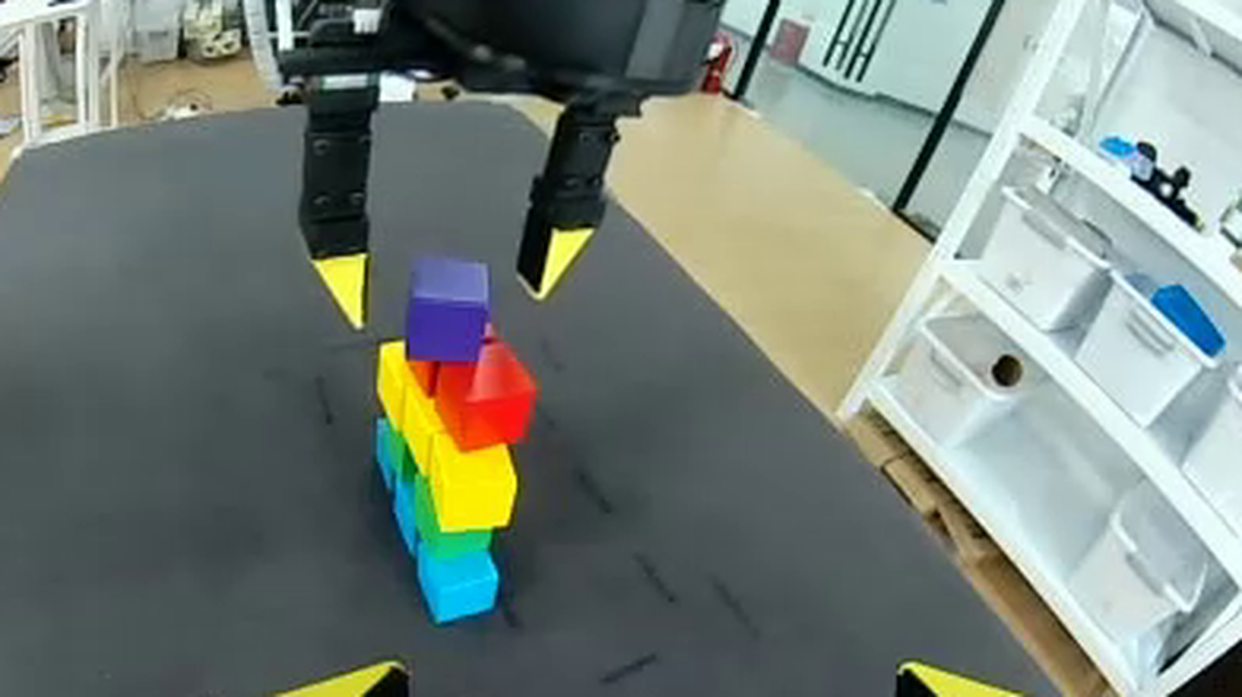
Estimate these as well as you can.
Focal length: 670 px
Q1. What width must the gripper clear to close on the red cube seen at (483, 397) (m)? A rough figure will do.
A1. 0.04

Q2. Determine whether the red cube seen at (483, 397) or the blue cube seen at (460, 587) is closer to the camera.
A2. red cube

Q3. what depth is the yellow cube seen at (470, 479) at
Measure in m. A rough figure will do.
A3. 0.26

Q4. Estimate how far from the lens the purple cube seen at (448, 289) is. Measure in m. A rough figure will do.
A4. 0.24

